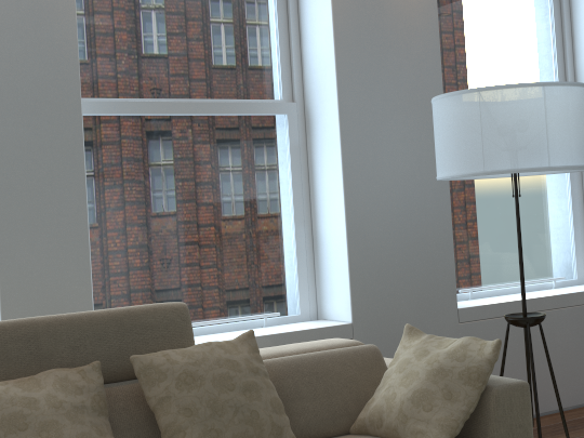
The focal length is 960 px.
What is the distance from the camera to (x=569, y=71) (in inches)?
244

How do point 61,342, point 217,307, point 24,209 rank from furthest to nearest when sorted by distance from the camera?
1. point 217,307
2. point 24,209
3. point 61,342

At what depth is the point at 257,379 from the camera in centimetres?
348

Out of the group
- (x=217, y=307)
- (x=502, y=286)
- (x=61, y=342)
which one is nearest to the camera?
(x=61, y=342)

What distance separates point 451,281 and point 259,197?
3.79 feet

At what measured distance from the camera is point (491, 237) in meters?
5.82

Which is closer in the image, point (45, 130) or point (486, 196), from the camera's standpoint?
point (45, 130)

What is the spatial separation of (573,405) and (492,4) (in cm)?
248

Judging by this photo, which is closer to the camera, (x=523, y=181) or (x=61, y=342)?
(x=61, y=342)

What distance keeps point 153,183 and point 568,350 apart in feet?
8.76

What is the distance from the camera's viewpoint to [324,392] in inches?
147

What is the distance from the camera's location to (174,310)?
3605 mm

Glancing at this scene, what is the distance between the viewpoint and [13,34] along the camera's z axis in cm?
405

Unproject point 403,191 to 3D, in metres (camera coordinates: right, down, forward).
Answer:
(0.59, -0.14, 5.08)

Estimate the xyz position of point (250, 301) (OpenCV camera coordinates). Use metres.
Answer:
(-0.21, 0.42, 4.97)

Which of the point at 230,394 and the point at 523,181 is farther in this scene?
the point at 523,181

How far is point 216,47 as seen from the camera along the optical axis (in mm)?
4952

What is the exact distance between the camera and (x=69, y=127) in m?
4.16

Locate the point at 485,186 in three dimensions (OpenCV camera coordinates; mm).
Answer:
(1173, -198, 5810)

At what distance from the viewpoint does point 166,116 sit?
476cm

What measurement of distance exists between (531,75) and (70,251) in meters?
3.32

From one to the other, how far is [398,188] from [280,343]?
3.46 ft

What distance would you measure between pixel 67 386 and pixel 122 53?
79.5 inches
